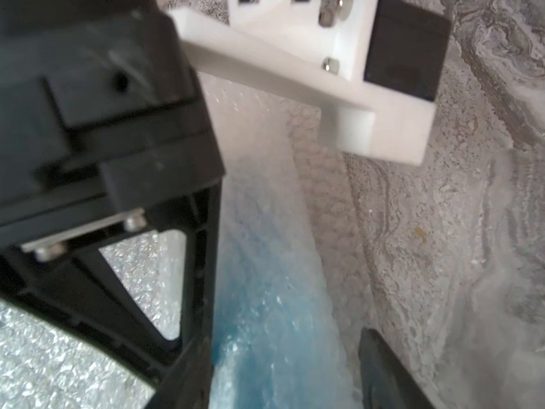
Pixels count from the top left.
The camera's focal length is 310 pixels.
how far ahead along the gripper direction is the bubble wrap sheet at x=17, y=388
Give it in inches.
2.1
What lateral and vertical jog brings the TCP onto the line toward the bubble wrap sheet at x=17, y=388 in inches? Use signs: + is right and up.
[-6.8, -4.5]
